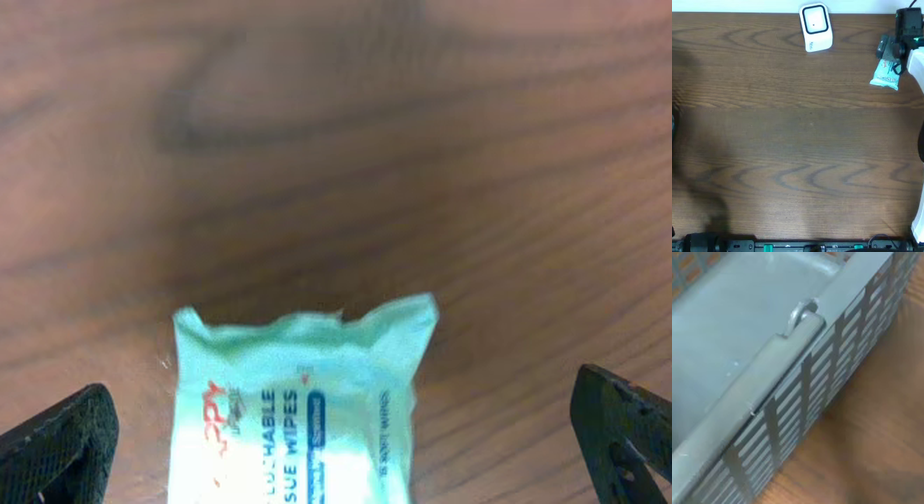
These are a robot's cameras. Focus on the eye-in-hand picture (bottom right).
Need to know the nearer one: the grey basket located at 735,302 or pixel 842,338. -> Pixel 842,338
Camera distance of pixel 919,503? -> About 424 mm
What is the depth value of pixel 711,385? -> About 469 mm
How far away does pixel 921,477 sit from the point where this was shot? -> About 435 mm
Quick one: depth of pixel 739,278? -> About 540 mm
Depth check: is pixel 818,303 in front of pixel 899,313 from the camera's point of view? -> Yes
